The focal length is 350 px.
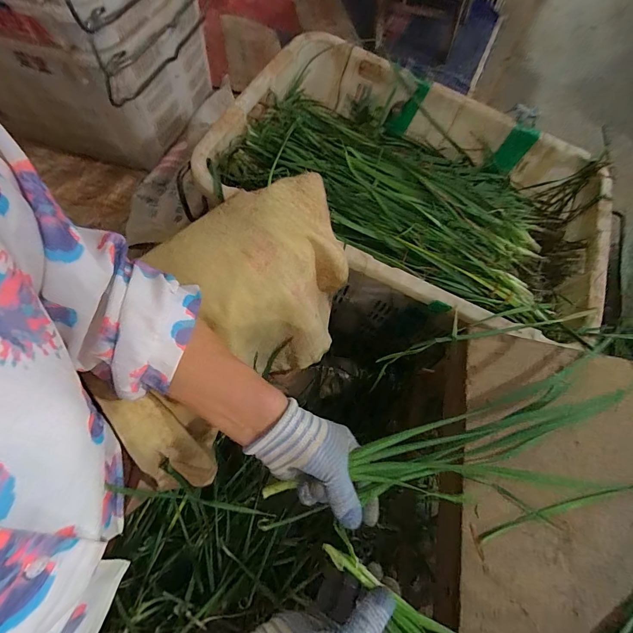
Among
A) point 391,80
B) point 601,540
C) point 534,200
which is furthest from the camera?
point 534,200

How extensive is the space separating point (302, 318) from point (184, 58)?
0.962 m

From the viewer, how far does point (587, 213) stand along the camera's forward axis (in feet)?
2.203

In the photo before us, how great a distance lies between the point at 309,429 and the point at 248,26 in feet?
5.581

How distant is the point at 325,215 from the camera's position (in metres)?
0.433

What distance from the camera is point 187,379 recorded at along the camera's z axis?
0.317m

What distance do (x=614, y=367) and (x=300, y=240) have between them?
1.404ft

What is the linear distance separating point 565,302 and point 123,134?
1103 millimetres

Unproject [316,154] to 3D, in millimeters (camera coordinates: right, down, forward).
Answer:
(0, -273, 583)

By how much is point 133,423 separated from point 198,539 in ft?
0.956

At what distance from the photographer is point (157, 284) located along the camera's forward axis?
12.44 inches

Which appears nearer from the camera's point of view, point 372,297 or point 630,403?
point 630,403

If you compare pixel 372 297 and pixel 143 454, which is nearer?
pixel 143 454

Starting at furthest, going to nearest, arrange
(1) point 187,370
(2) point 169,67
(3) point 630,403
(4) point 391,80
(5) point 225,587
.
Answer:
(2) point 169,67 → (4) point 391,80 → (5) point 225,587 → (3) point 630,403 → (1) point 187,370

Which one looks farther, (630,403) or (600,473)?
(630,403)

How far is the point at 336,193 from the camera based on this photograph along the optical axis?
1.861ft

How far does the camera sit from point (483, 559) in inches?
13.40

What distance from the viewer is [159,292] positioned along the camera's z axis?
1.027ft

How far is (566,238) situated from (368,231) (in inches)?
16.86

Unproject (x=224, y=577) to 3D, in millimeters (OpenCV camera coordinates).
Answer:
(-133, 374, 497)

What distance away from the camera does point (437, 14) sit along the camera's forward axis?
4.255 ft

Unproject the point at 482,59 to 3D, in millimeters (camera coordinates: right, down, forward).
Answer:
(671, -1038, 1395)

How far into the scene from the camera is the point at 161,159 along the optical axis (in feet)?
3.248
